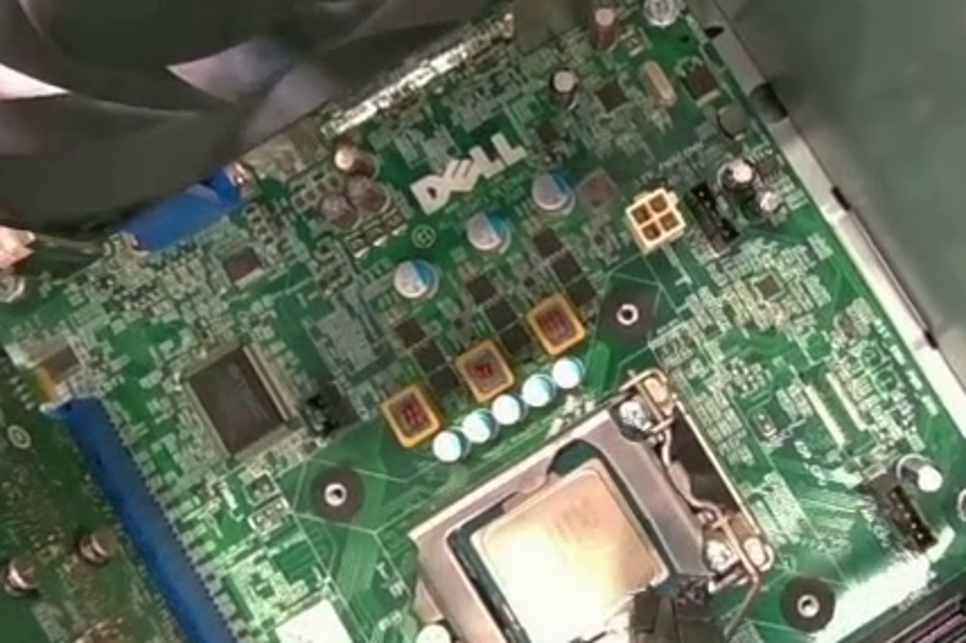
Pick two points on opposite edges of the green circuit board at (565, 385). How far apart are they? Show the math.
Real size ≈ 15.9 cm
Endpoints: (213, 592), (830, 230)
Size in pixels = sqrt((830 - 213)^2 + (592 - 230)^2) = 715 px
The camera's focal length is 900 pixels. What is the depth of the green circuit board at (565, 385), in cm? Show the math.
Distance = focal length * real size / size in pixels = 900 * 15.9 / 715 = 20.0 cm
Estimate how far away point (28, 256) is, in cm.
17.8
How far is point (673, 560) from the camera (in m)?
0.193
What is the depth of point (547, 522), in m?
0.192
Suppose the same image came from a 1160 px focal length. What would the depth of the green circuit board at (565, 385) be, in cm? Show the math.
Distance = focal length * real size / size in pixels = 1160 * 15.9 / 715 = 25.8 cm
